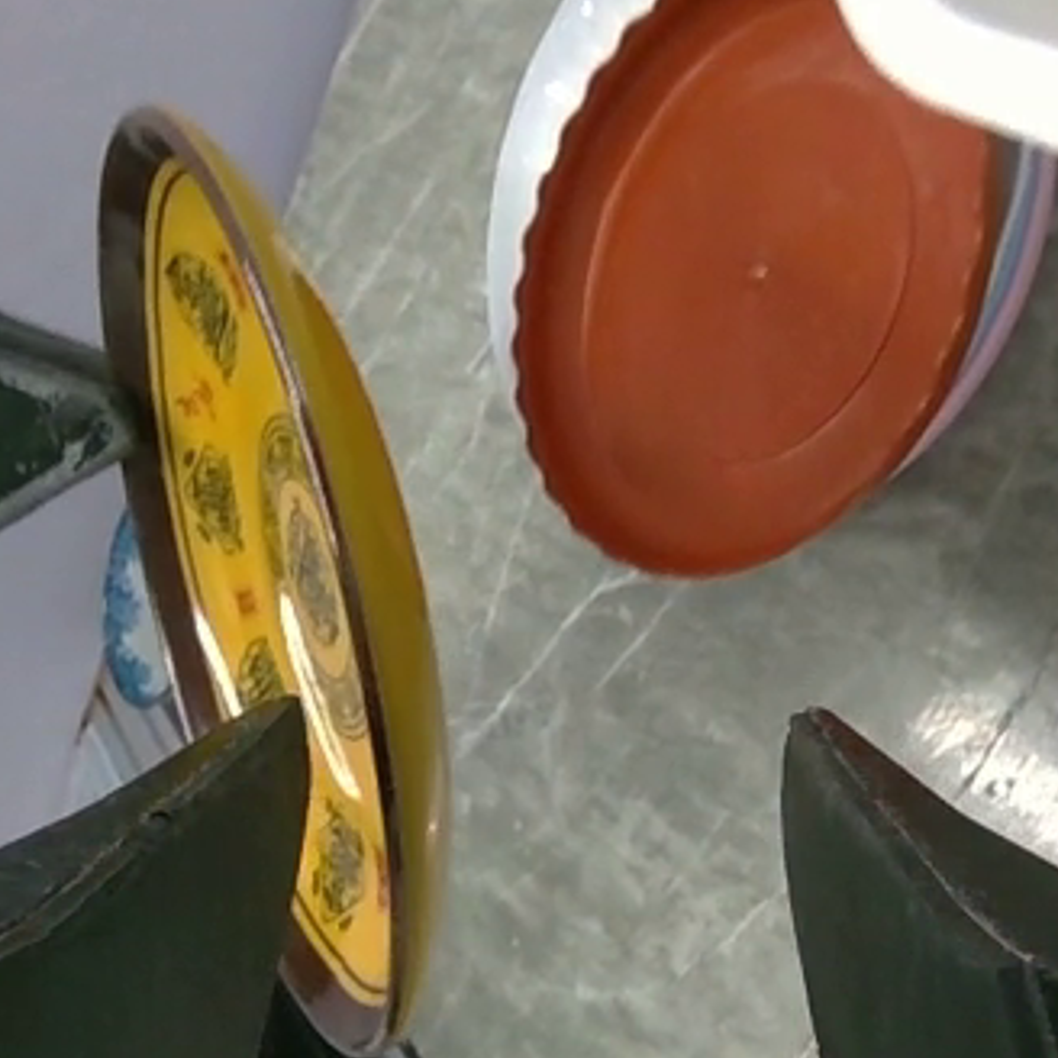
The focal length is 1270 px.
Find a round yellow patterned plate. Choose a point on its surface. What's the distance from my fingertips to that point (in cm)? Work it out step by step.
Where the fingertips would meet: at (537, 731), depth ≈ 14.9 cm
Round yellow patterned plate: at (269, 508), depth ≈ 23.1 cm
Forward = object depth - fingertip depth = 23.1 - 14.9 = 8.2 cm
Right of the fingertips ≈ -5.2 cm
Down from the fingertips ≈ -3.0 cm
Total distance = √(forward² + right² + down²) = √(8.2² + (-5.2)² + (-3.0)²) = 10.2 cm
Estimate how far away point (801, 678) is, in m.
0.40
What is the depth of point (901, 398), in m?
0.30
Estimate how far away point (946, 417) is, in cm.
33.3
